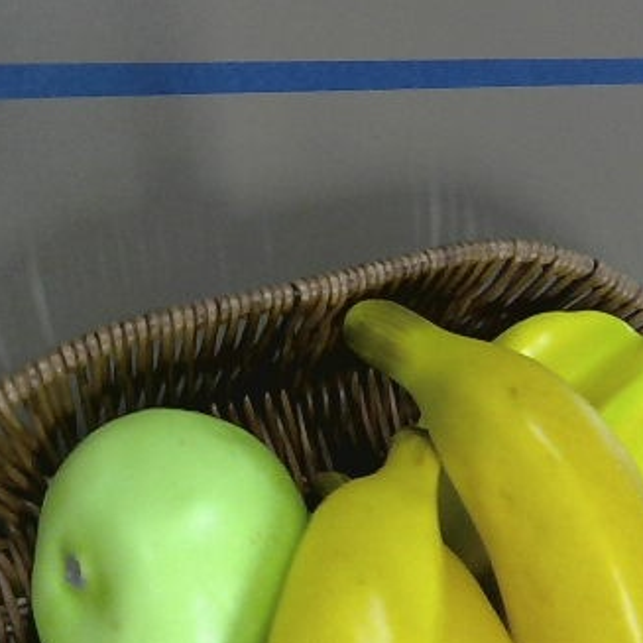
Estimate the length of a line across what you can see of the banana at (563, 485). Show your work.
Actual span ≈ 3.8 cm
Endpoints: (478, 532), (627, 451)
Apparent span = √((627 − 478)² + (532 − 451)²) = 170 px
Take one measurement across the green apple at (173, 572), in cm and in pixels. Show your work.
Actual span ≈ 5.8 cm
Endpoints: (38, 531), (275, 603)
Apparent span = √((275 − 38)² + (603 − 531)²) = 248 px
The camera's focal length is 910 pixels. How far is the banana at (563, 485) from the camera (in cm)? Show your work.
Distance = focal length × actual span / apparent span = 910 × 3.8 / 170 = 20.3 cm
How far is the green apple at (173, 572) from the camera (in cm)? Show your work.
Distance = focal length × actual span / apparent span = 910 × 5.8 / 248 = 21.3 cm
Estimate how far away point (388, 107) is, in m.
0.304
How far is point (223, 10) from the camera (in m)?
0.282
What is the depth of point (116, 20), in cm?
26.9
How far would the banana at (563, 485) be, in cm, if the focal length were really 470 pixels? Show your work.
Distance = focal length × actual span / apparent span = 470 × 3.8 / 170 = 10.5 cm
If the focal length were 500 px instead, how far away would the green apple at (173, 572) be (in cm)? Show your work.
Distance = focal length × actual span / apparent span = 500 × 5.8 / 248 = 11.7 cm
